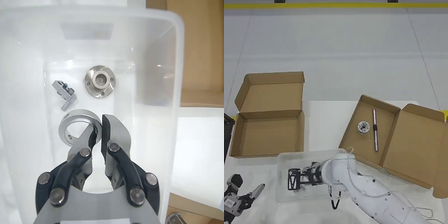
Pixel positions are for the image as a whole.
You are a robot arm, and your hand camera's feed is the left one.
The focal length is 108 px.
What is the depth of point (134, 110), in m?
0.212
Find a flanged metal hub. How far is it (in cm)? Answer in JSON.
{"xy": [99, 81], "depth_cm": 18.5}
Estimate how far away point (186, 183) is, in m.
0.245
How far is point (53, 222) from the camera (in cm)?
4.7
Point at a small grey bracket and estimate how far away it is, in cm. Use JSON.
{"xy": [64, 92], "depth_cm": 17.8}
